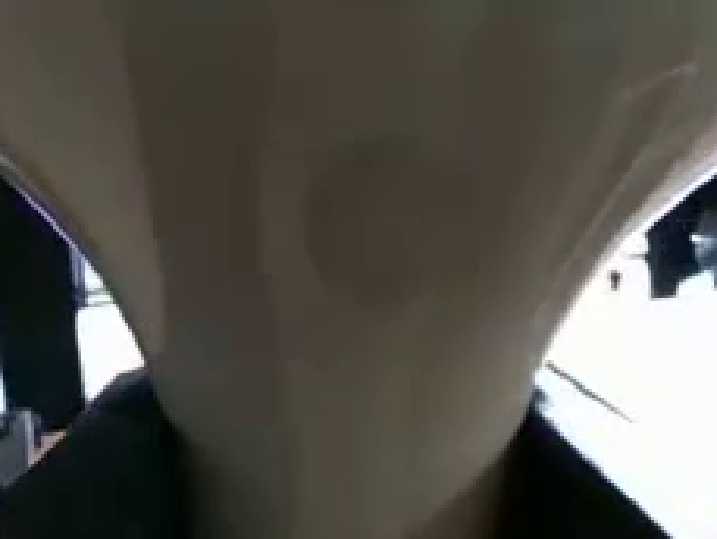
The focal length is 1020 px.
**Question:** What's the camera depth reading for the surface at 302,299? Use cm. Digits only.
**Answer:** 7.1

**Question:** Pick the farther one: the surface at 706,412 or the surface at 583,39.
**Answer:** surface at 706,412

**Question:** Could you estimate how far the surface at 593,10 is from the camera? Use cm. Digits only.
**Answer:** 5.8

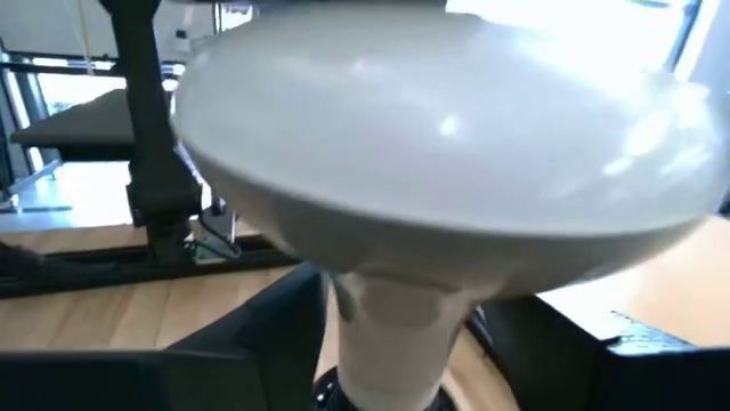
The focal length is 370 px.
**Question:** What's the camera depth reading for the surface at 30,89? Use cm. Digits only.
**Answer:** 219.2

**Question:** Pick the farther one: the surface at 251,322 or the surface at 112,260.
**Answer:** surface at 112,260

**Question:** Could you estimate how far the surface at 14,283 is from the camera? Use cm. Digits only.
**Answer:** 44.7

